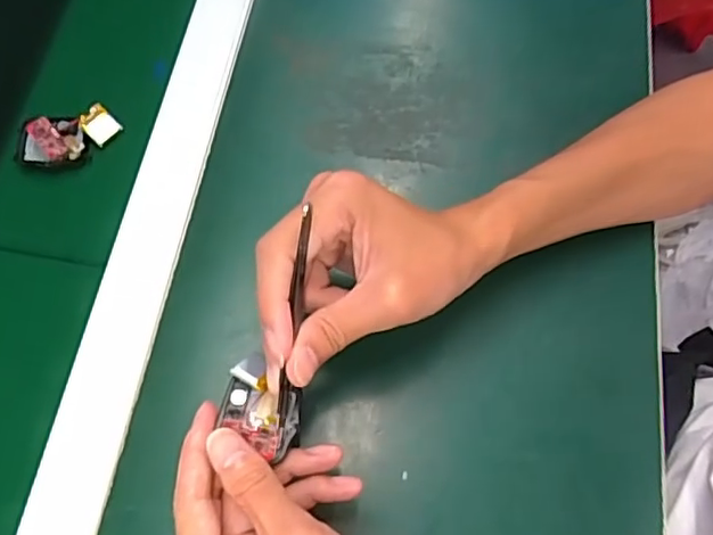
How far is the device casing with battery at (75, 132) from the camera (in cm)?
44.2
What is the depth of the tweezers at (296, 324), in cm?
30.7
